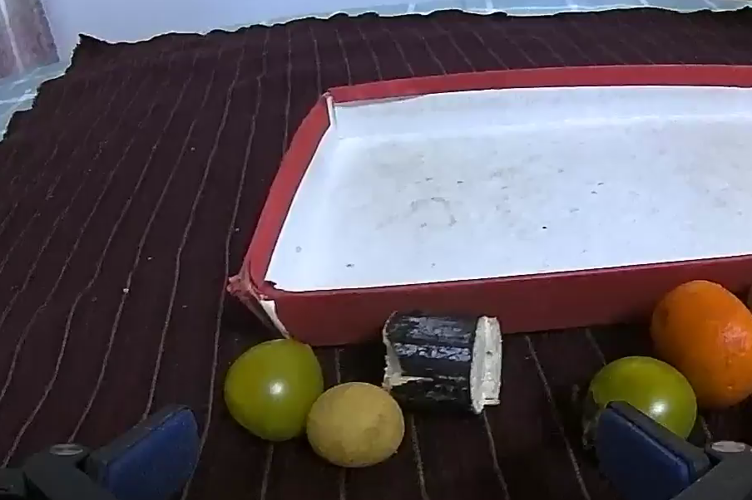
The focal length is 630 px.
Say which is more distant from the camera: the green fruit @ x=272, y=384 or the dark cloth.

The dark cloth is further away.

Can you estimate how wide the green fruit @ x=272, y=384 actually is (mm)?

It's about 29 mm across.

